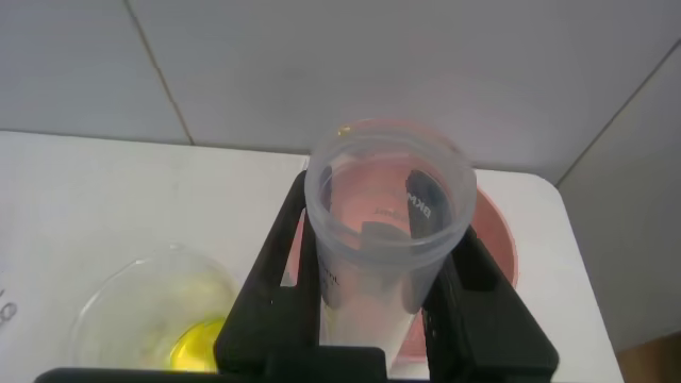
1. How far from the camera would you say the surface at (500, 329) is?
It's roughly 0.07 meters from the lens.
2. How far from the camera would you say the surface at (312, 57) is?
It's roughly 0.28 meters from the lens.
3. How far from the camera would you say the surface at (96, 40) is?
It's roughly 0.29 meters from the lens.
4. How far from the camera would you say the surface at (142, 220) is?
It's roughly 0.32 meters from the lens.
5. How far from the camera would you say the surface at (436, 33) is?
It's roughly 0.26 meters from the lens.
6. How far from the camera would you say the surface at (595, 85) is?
It's roughly 0.28 meters from the lens.
